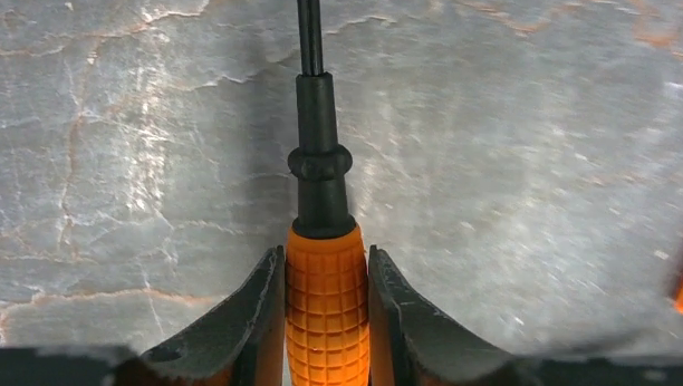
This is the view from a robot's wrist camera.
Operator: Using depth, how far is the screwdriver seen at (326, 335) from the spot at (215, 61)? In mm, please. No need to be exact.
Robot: 85 millimetres
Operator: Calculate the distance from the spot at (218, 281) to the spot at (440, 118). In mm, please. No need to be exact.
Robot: 94 millimetres
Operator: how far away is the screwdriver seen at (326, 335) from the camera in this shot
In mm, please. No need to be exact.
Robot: 134 millimetres
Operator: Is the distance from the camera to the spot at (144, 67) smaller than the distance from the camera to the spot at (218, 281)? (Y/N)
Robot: Y
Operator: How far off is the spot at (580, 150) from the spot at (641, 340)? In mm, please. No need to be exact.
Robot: 102 millimetres
